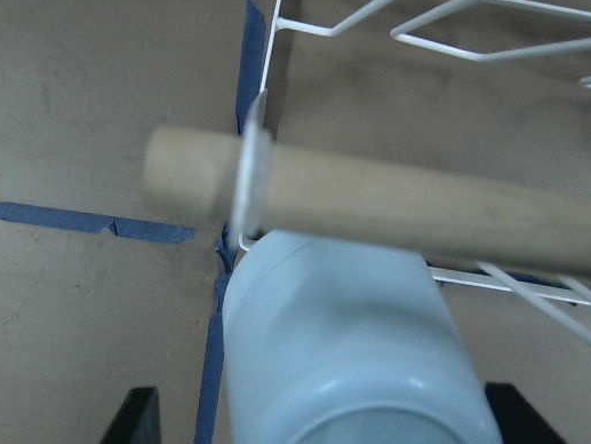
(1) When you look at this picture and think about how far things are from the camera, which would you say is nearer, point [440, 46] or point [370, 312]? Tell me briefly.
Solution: Closer: point [370, 312]
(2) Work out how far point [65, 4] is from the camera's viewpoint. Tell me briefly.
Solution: About 9.1 inches from the camera.
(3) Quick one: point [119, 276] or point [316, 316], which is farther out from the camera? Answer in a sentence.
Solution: The more distant is point [119, 276].
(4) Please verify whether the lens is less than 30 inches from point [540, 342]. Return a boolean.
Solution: true
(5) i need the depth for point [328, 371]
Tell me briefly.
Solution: 4.3 inches, roughly.
